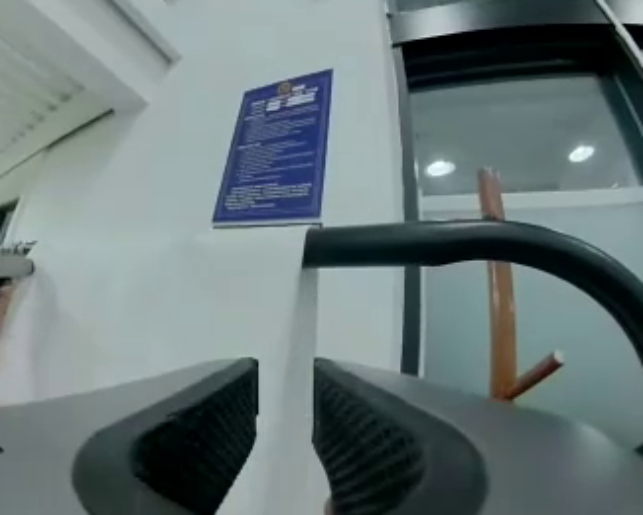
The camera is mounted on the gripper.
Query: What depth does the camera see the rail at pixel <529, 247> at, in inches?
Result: about 5.4 in
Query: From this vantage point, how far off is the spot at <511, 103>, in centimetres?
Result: about 98.1 cm
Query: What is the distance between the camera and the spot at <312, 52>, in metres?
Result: about 0.788 m
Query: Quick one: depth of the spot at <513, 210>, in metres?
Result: about 0.845 m
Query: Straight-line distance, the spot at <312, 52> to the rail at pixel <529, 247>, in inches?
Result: about 35.8 in
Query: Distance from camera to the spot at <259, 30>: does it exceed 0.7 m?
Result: yes
